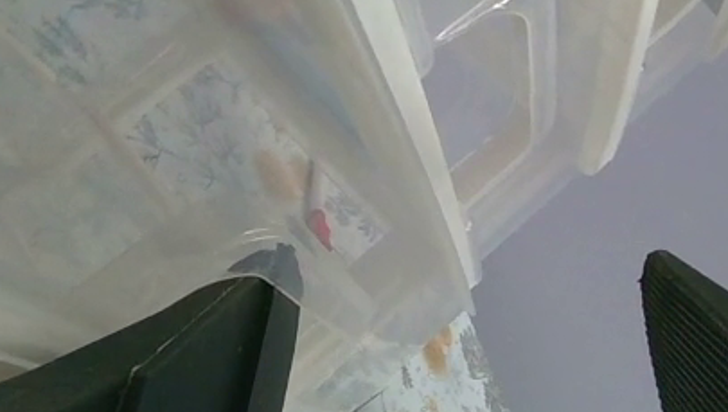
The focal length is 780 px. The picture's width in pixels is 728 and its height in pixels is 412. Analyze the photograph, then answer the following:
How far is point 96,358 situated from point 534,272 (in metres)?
0.649

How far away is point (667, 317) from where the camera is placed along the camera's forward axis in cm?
12.2

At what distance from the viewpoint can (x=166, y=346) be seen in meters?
0.098

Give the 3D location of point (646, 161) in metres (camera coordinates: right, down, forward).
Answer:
(0.257, -0.041, 0.677)

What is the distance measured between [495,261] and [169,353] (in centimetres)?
65.1

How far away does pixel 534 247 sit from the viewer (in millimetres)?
715

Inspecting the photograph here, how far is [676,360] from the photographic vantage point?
0.384 ft

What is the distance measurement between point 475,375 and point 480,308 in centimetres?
10.2

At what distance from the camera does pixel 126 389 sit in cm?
8.6

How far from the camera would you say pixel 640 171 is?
2.227ft

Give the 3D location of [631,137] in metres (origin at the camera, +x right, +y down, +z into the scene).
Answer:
(0.246, -0.063, 0.682)

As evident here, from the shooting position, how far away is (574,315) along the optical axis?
701mm

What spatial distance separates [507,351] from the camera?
70.8 centimetres

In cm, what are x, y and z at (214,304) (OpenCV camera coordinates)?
(-2.0, 1.4, 11.4)

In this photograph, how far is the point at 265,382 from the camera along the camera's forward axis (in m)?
0.130

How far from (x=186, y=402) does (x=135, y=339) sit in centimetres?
1.1
